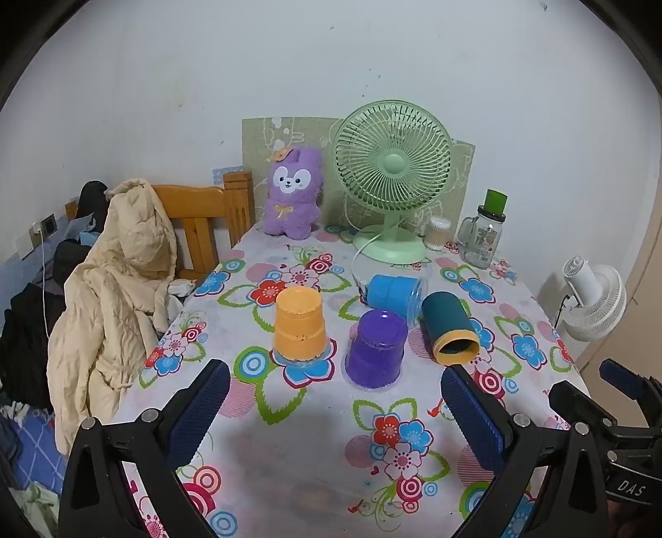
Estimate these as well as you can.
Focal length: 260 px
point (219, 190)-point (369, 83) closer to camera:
point (369, 83)
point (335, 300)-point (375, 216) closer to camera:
point (335, 300)
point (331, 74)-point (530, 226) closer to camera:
point (331, 74)
